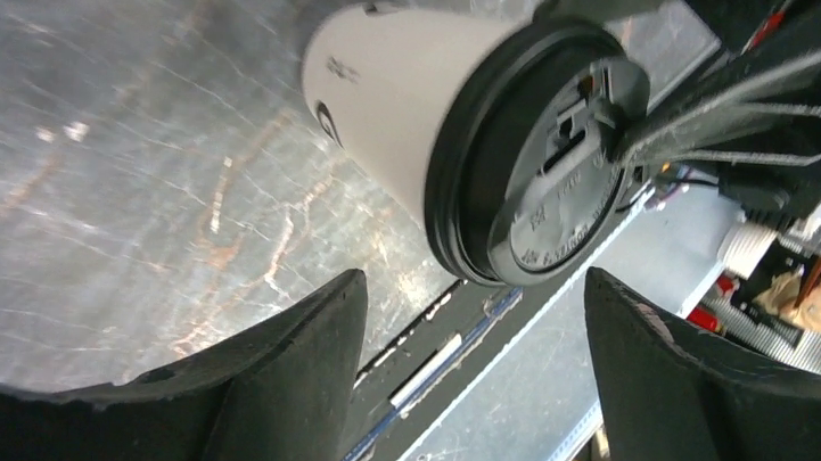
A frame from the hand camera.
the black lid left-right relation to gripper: Right
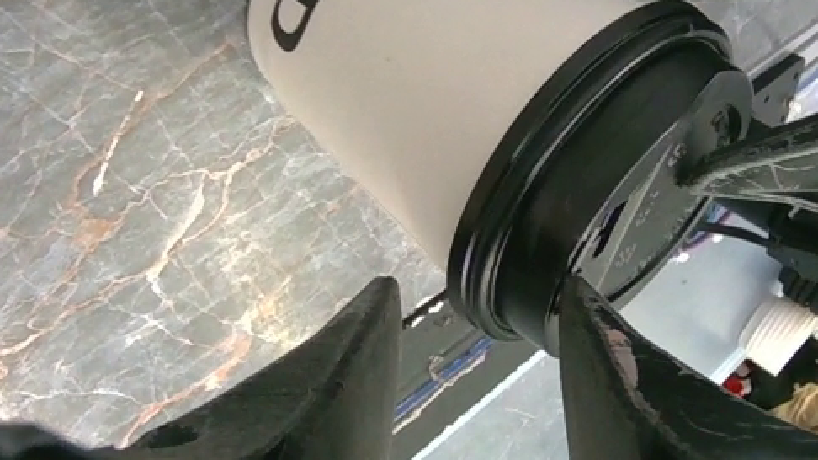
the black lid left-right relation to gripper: Right
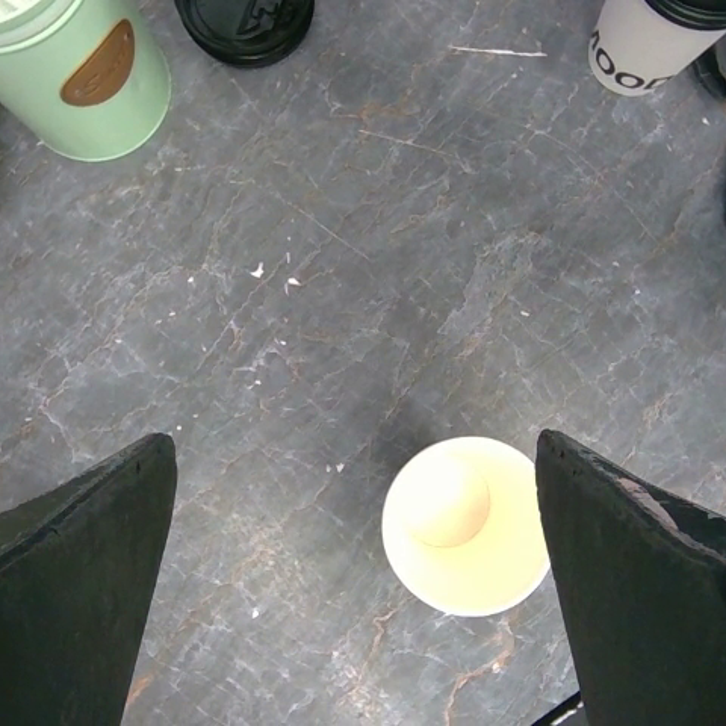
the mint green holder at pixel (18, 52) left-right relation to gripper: Left
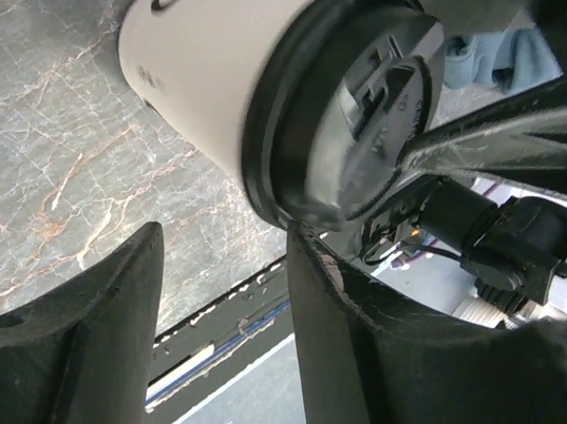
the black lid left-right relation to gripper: Right
